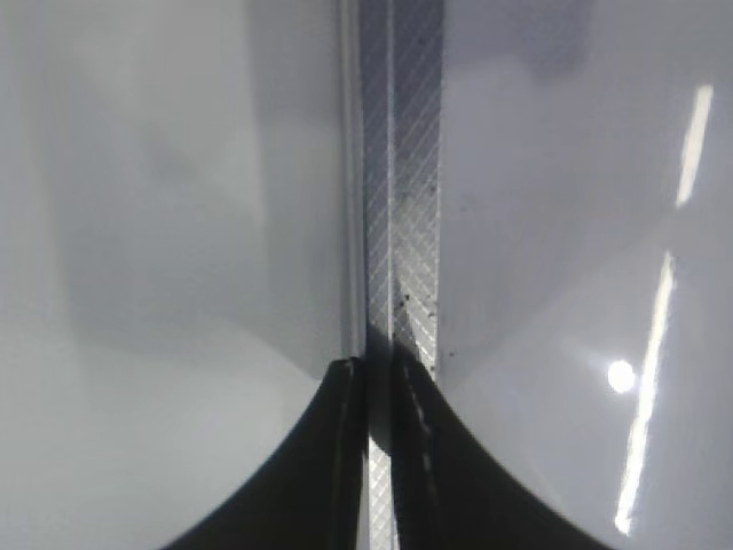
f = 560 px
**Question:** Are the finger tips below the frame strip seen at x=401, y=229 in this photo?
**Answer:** yes

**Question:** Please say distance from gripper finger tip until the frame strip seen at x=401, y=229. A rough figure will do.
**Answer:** 4 cm

